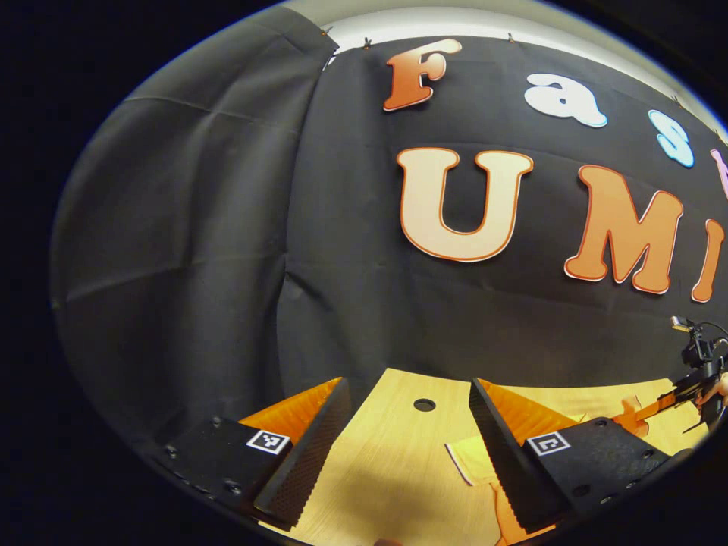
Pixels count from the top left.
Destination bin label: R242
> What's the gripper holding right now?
Nothing, the jaws are open and empty
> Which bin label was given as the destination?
The destination bin label is R242.
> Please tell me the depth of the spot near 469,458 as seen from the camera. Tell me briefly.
Depth: 30.9 cm.
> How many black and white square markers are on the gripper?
There are two square markers, one on each side of the gripper.
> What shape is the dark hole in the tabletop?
Round, looks oval from here
